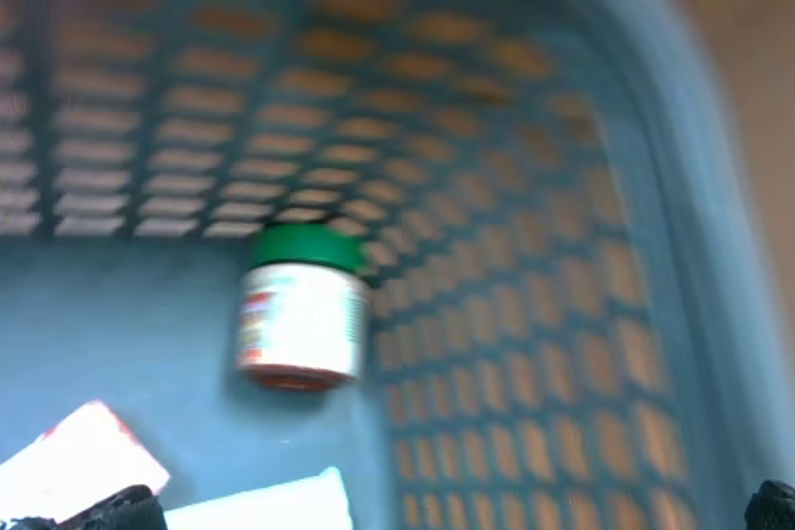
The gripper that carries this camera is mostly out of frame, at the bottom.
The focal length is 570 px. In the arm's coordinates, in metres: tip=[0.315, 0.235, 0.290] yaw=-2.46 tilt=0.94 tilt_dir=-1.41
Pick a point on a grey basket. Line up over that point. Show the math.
Grey basket: at (565, 427)
Where the gripper would land: (179, 507)
Error right in the image: about 0.132 m
Error up in the image: about 0.037 m
Image right, in the arm's axes = (cos(yaw), sin(yaw)) = (cos(-2.46), sin(-2.46)) = (-0.777, -0.630)
Image up, in the arm's axes = (-sin(yaw), cos(yaw)) = (0.630, -0.777)
Move = error right * image right + error up * image up = 0.132 * (-0.777, -0.630) + 0.037 * (0.630, -0.777) = (-0.079, -0.112) m
Target = tip + move = (0.315, 0.235) + (-0.079, -0.112) = (0.236, 0.123) m
Distance to move = sqrt((-0.079)^2 + (-0.112)^2) = 0.137 m
Lined up already (within 0.02 m)? 0.137 >= 0.02, so no
